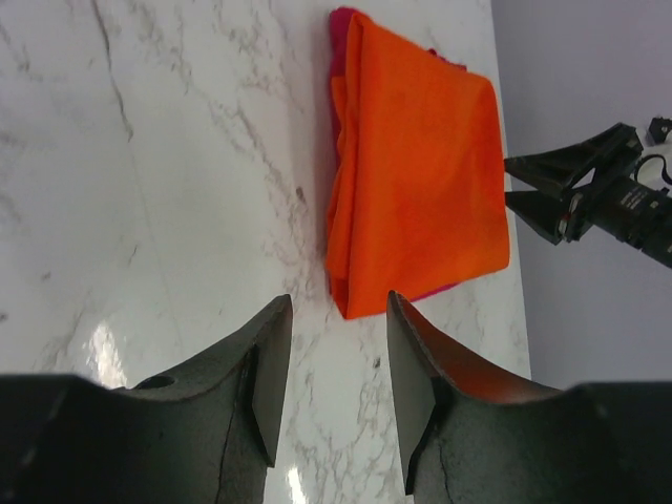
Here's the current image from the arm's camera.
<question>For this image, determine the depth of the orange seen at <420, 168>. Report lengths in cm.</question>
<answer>approx. 33 cm</answer>
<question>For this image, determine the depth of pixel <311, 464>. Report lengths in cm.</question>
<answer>approx. 31 cm</answer>
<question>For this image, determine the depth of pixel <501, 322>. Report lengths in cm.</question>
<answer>approx. 56 cm</answer>
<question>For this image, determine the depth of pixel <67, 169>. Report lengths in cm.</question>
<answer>approx. 19 cm</answer>
